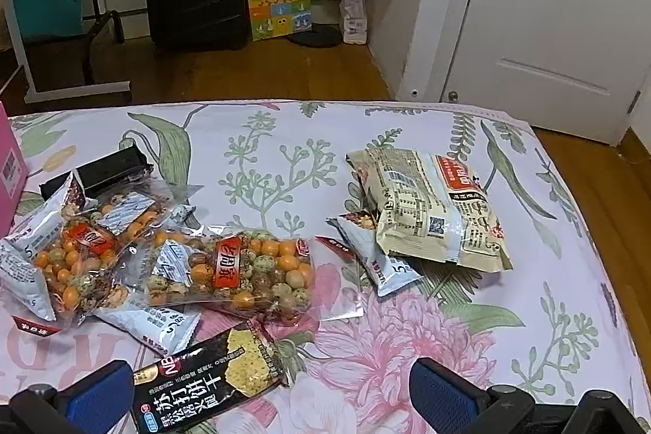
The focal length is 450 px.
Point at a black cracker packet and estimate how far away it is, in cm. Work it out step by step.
Pixel: (211, 387)
Opposite edges: (131, 414), (276, 349)
Apparent size = √((276 - 131)² + (414 - 349)²) = 159 px
Physical size ≈ 11.8 cm
Depth = focal length × physical size / apparent size = 450 × 11.8 / 159 = 33.4 cm
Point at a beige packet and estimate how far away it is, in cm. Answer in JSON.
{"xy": [432, 209], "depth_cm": 35.7}
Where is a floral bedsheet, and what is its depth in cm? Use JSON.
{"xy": [396, 375], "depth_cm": 34.2}
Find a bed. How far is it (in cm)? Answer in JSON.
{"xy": [396, 417], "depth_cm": 30.8}
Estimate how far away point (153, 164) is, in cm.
49.1
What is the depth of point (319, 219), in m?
0.443
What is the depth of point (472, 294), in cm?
38.4
